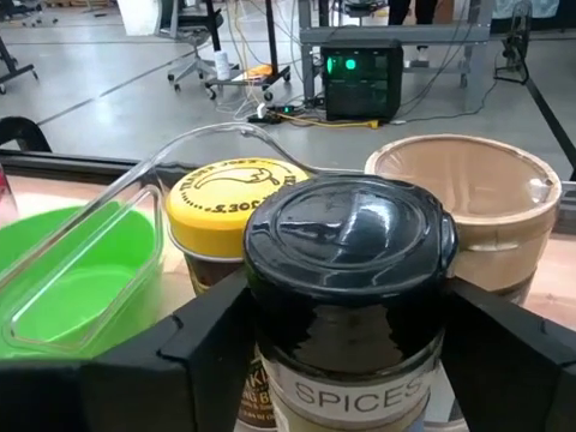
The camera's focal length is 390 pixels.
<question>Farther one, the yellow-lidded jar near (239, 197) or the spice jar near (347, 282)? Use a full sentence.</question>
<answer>Seen from the camera, of the yellow-lidded jar near (239, 197) and the spice jar near (347, 282) the further one is the yellow-lidded jar.</answer>
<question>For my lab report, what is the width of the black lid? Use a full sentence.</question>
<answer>From the image, the width of the black lid is estimated at 0.04 meters.</answer>
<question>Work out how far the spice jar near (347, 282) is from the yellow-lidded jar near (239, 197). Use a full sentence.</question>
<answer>The vector from the spice jar near (347, 282) to the yellow-lidded jar near (239, 197) has a length of 0.06 meters.</answer>
